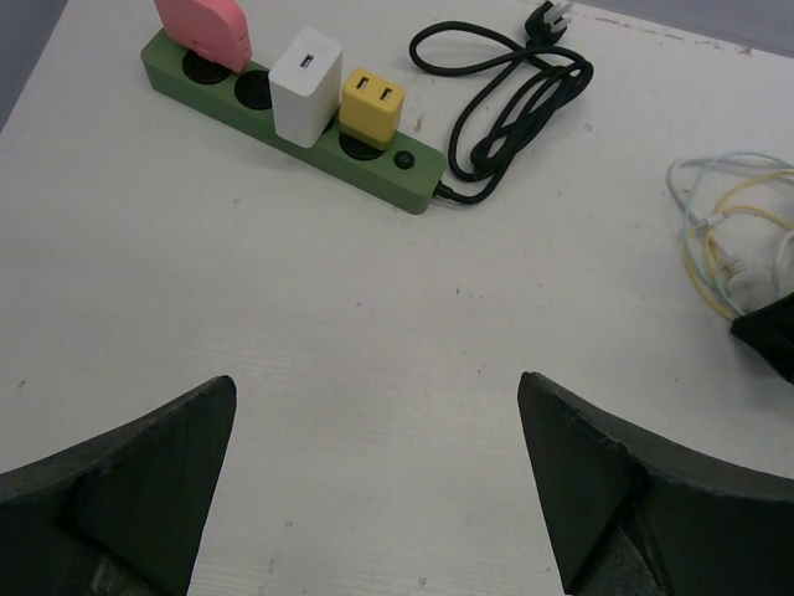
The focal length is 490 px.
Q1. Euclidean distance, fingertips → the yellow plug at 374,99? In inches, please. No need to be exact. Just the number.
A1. 9

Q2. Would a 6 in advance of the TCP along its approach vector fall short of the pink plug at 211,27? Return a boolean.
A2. true

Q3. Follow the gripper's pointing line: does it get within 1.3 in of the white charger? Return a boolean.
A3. false

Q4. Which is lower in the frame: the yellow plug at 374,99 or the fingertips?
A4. the fingertips

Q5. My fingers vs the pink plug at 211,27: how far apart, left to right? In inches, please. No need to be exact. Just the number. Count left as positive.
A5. +5

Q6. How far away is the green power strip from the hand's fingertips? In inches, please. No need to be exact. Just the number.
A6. 10

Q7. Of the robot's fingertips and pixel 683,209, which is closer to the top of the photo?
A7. pixel 683,209

